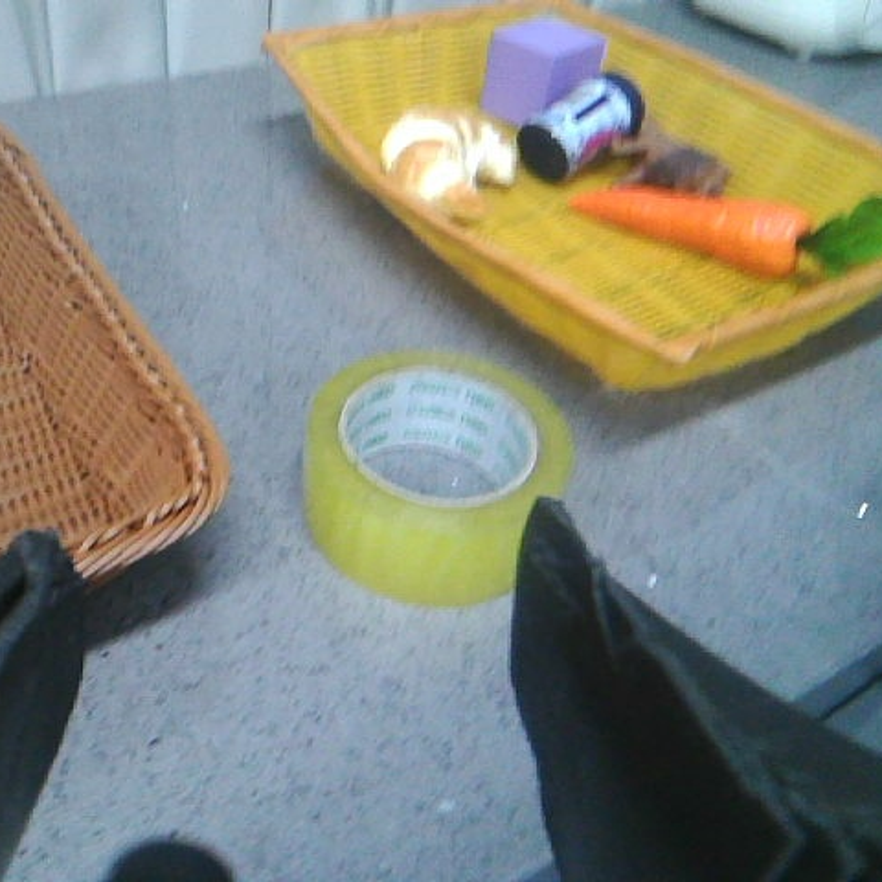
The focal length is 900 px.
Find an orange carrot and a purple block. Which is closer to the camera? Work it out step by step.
Orange carrot: pixel (752, 234), depth ~ 52.4 cm
Purple block: pixel (541, 56), depth ~ 62.4 cm
Compare the depths: 52.4 < 62.4
Answer: orange carrot
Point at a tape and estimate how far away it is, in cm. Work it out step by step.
Pixel: (434, 449)
Opposite edges: (411, 602), (456, 356)
Size in pixels = sqrt((456 - 411)**2 + (602 - 356)**2) = 250 px
Actual size ~ 11.3 cm
Depth = focal length * actual size / size in pixels = 900 * 11.3 / 250 = 40.7 cm
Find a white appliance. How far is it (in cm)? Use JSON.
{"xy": [822, 28], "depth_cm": 81.6}
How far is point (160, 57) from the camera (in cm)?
72.7
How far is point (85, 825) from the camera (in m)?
0.296
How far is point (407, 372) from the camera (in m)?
0.403
